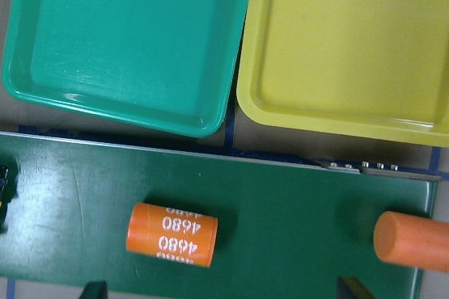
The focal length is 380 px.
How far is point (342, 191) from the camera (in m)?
0.368
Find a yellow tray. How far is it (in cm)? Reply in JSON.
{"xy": [344, 56], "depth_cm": 41.8}
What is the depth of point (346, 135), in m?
0.430
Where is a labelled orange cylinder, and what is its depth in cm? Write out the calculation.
Location: (166, 233)
Edges: (128, 225), (214, 243)
Apparent size = √((214 - 128)² + (243 - 225)²) = 88 px
Physical size ≈ 8.1 cm
Depth = focal length × physical size / apparent size = 380 × 8.1 / 88 = 35.0 cm
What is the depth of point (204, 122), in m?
0.414
